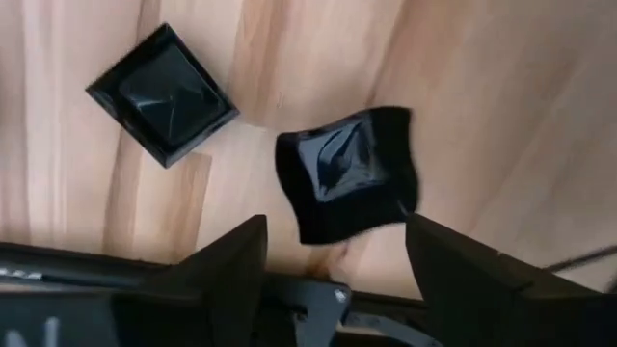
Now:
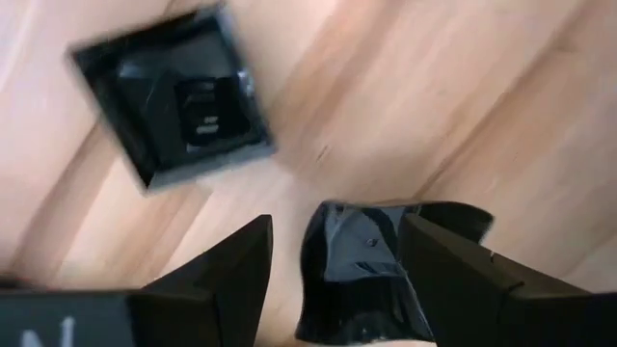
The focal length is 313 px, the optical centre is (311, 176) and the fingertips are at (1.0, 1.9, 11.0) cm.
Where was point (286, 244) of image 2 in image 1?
[275, 181]
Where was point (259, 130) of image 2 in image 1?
[224, 103]
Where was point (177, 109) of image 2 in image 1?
[167, 107]
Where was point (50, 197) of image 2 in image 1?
[110, 193]
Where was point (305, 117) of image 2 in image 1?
[255, 81]
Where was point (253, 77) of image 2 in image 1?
[208, 65]
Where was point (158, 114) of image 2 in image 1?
[155, 114]
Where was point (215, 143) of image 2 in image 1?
[199, 122]
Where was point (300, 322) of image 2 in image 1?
[300, 234]
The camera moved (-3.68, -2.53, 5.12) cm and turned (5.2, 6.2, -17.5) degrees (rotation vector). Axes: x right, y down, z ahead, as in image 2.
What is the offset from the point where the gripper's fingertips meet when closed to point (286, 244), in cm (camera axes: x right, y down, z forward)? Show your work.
Match in image 1: (275, 181)
Lens distortion: small
With the camera's turn undone = (275, 181) rotated by (-5.2, -6.2, 17.5) degrees = (236, 193)
Disparity in y = 193 - 244 = -51 px
Pixels from centre = 193 - 176 = 17 px
Depth = (focal length × move down - pixels from centre × move ahead) / disparity = (313 × (-2.53) - 17 × 5.12) / (-51) = (-791.89 - 87.04) / (-51) = -878.93 / (-51) = 17.2 cm
Right of the camera = (x - centre x) × depth / focal length = (286 - 311) × 17.2 / 313 = -1.4 cm
Down from the camera = (y - centre y) × depth / focal length = (244 - 176) × 17.2 / 313 = 3.7 cm
From the fingertips = (right, down, depth) - fingertips = (-1.4, 3.7, 17.2) - (1.0, 1.9, 11.0) = (-2.4, 1.8, 6.2) cm
Would the fingertips close on that exact spot? no
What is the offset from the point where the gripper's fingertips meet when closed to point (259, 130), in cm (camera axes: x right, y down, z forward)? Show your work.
Match in image 1: (224, 103)
Lens distortion: small
With the camera's turn undone = (224, 103) rotated by (-5.2, -6.2, 17.5) degrees = (211, 102)
Disparity in x = 211 - 259 = -48 px
Pixels from centre = 211 - 311 = -100 px
Depth = (focal length × move right - pixels from centre × move ahead) / disparity = (313 × (-3.68) - (-100) × 5.12) / (-48) = (-1151.84 - (-512)) / (-48) = -639.84 / (-48) = 13.3 cm
Right of the camera = (x - centre x) × depth / focal length = (259 - 311) × 13.3 / 313 = -2.2 cm
Down from the camera = (y - centre y) × depth / focal length = (130 - 176) × 13.3 / 313 = -2.0 cm
From the fingertips = (right, down, depth) - fingertips = (-2.2, -2.0, 13.3) - (1.0, 1.9, 11.0) = (-3.2, -3.9, 2.3) cm
Would the fingertips close on that exact spot? no
